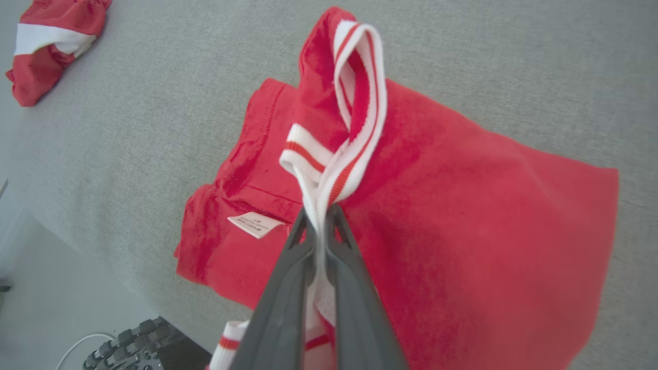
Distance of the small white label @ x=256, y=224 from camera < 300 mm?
Yes
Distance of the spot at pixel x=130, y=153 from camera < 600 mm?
Yes
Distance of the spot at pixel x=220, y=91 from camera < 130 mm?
No
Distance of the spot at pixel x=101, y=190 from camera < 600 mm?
Yes
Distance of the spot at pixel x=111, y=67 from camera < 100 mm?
No
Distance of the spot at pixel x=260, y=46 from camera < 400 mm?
Yes
